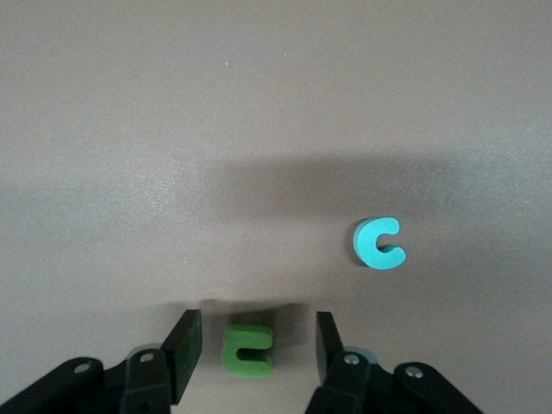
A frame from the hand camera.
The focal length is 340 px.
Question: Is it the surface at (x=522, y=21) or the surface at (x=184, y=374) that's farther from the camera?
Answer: The surface at (x=522, y=21).

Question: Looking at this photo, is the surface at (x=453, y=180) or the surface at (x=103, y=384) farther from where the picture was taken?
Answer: The surface at (x=453, y=180).

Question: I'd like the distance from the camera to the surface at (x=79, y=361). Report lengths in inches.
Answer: Approximately 4 inches.

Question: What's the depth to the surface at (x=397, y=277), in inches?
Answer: Approximately 7 inches.

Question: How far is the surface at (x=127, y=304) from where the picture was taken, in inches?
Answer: Approximately 7 inches.

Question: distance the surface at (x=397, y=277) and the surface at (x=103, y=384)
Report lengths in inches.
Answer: Approximately 5 inches.

